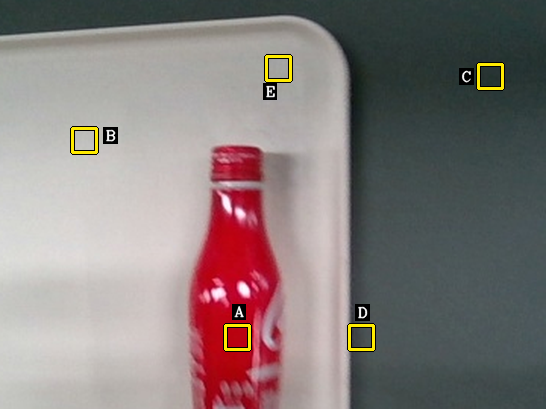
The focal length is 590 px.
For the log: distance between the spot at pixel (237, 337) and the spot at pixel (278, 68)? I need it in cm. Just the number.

15.4

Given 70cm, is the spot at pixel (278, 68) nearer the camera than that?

Yep.

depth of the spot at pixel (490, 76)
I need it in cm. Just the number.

33.2

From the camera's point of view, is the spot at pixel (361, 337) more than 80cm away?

Nope.

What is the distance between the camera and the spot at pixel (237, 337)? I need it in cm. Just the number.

31.5

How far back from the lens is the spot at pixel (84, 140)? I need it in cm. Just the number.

35.9

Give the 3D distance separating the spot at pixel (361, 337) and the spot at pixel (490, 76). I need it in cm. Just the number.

16.3

